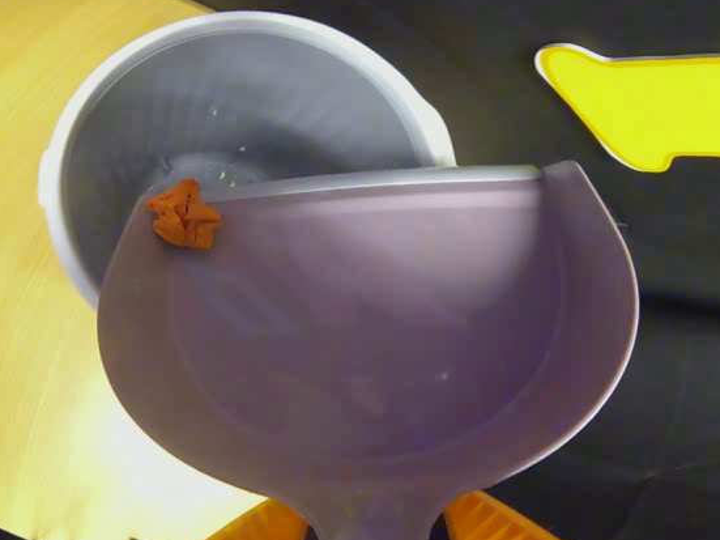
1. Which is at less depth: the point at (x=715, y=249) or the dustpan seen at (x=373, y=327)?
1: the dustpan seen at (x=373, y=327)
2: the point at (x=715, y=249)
1
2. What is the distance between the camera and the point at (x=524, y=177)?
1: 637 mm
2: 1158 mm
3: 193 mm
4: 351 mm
3
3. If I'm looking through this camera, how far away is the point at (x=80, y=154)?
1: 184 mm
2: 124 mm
1
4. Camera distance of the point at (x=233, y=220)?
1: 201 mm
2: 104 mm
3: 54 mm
1
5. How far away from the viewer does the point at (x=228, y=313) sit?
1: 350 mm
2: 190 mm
2
